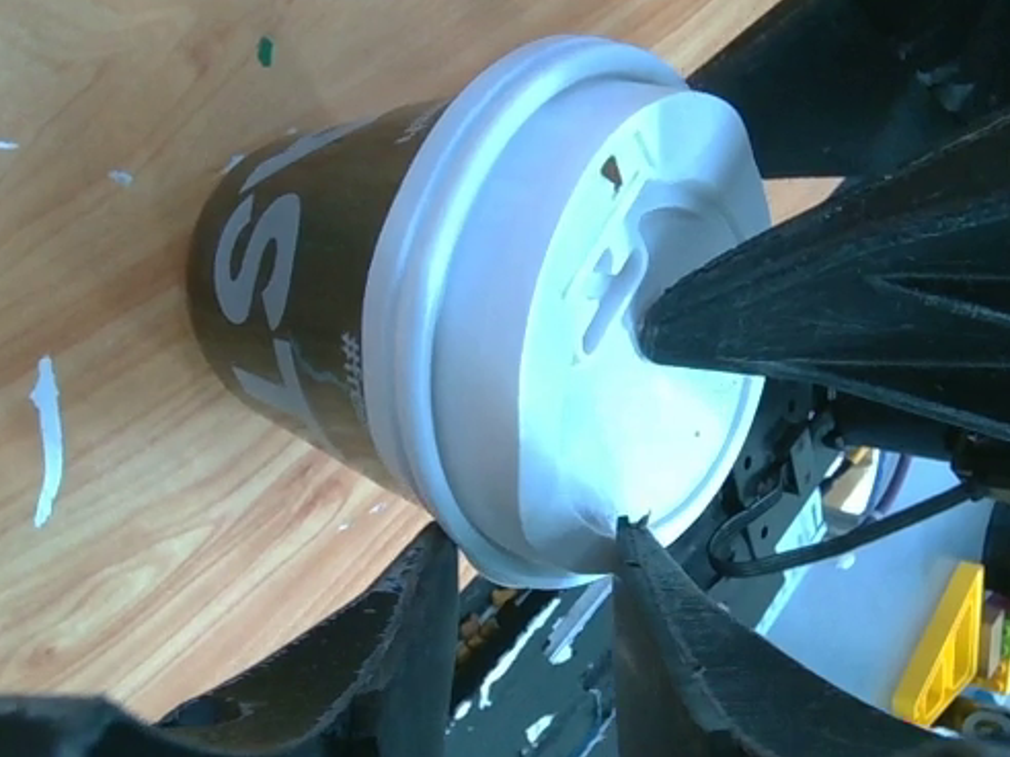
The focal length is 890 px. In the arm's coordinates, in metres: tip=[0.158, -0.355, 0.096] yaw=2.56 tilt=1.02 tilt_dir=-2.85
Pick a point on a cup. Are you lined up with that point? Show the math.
Cup: pixel (292, 327)
Where the gripper would land, going straight down: (533, 541)
Offset right in the image ≈ -0.022 m
Offset up in the image ≈ 0.035 m
Image right, in the arm's axes = (cos(yaw), sin(yaw)) = (cos(2.56), sin(2.56)) = (-0.836, 0.549)
Image up, in the arm's axes = (-sin(yaw), cos(yaw)) = (-0.549, -0.836)
Move = offset right × image right + offset up × image up = -0.022 × (-0.836, 0.549) + 0.035 × (-0.549, -0.836) = (-0.001, -0.041) m
Target = tip + move = (0.158, -0.355) + (-0.001, -0.041) = (0.157, -0.396) m
Distance to move = √((-0.001)² + (-0.041)²) = 0.041 m
Lined up (within 0.02 m)? 0.041 ≥ 0.02, so no
